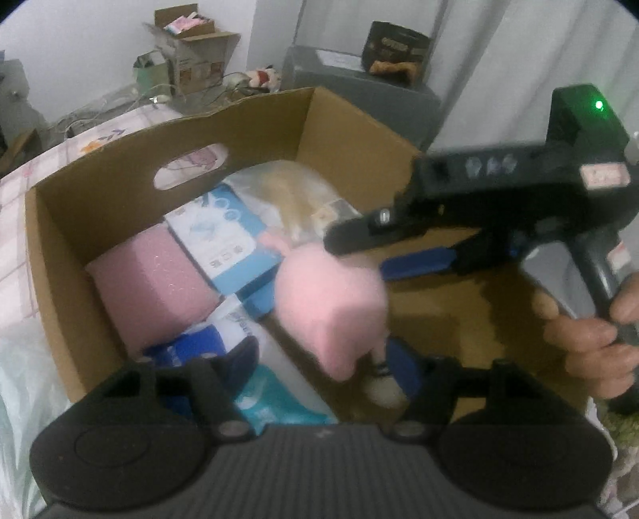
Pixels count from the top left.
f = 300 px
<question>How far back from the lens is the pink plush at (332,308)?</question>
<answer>6.4 inches</answer>
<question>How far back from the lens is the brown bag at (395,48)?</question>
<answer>28.5 inches</answer>
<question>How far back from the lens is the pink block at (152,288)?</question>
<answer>7.8 inches</answer>
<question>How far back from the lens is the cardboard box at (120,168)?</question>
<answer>6.9 inches</answer>
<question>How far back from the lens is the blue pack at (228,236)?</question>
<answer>9.4 inches</answer>
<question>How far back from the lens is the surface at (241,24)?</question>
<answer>39.7 inches</answer>
